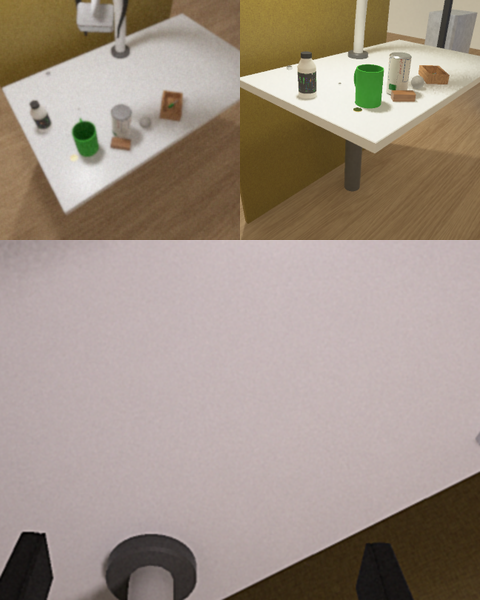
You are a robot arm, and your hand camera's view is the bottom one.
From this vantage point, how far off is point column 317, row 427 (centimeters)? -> 52 centimeters.
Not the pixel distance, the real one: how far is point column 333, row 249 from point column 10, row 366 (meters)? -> 0.26 meters.
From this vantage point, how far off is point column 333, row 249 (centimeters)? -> 44 centimeters.
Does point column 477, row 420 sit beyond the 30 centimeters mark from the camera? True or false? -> True.
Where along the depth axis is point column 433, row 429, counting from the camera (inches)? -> 21 inches.
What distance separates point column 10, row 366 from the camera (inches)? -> 18 inches.
